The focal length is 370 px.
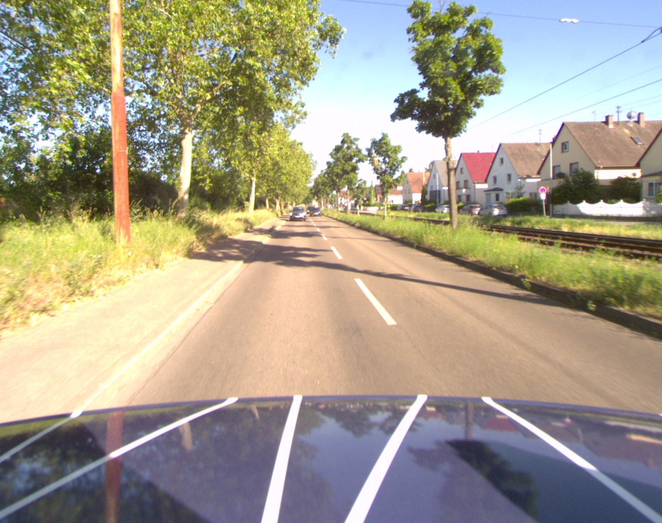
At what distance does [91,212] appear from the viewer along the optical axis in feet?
61.6

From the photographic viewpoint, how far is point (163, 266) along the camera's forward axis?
8.90 metres

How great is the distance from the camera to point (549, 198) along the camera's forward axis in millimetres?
42215

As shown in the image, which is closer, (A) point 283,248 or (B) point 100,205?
(A) point 283,248

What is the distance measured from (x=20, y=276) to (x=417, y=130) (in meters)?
13.8

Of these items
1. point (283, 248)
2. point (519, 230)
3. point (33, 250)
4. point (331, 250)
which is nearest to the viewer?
point (33, 250)

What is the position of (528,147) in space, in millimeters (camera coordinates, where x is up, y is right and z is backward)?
(17026, 28886, -55562)

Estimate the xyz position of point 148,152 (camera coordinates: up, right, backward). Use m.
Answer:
(5.67, -9.61, -17.82)

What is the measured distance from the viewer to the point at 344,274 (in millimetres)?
9081

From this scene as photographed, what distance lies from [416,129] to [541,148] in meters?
50.7

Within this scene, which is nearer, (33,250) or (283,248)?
(33,250)

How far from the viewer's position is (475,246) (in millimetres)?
10600

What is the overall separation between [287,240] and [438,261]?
28.0ft

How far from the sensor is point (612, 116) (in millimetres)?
42721

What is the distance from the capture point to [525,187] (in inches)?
2092

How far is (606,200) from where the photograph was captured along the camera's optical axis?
34.7 metres

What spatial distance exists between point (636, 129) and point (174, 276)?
52.9 meters

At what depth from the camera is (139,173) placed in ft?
57.1

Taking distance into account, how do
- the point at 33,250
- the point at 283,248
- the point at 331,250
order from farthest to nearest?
1. the point at 283,248
2. the point at 331,250
3. the point at 33,250

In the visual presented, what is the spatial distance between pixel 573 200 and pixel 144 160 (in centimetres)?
3624

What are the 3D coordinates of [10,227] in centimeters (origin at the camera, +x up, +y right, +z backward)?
(126, -1213, -1275)

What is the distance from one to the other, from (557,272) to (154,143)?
17.7m

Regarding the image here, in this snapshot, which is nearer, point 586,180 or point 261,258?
point 261,258
